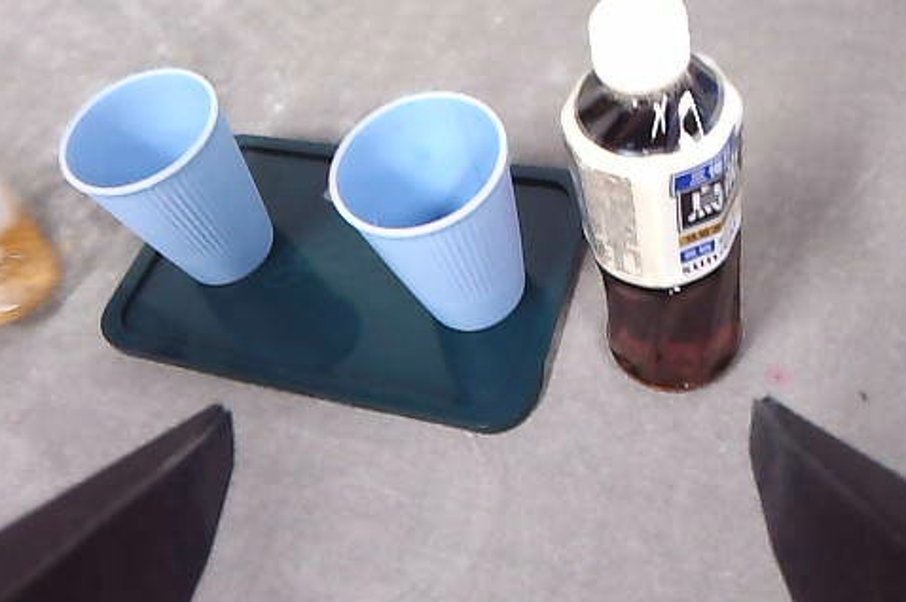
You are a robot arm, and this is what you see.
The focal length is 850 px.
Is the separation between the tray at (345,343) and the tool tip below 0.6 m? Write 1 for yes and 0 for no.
1
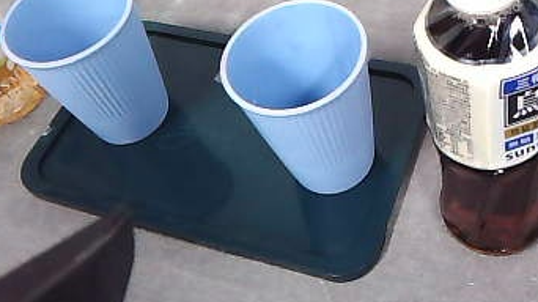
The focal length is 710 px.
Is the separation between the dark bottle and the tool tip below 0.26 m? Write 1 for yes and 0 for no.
1
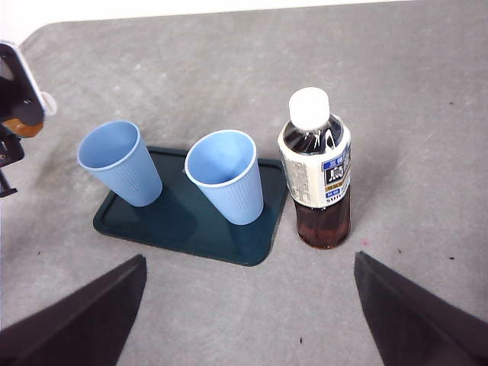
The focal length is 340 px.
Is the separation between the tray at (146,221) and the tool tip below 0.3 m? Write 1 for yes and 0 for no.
0
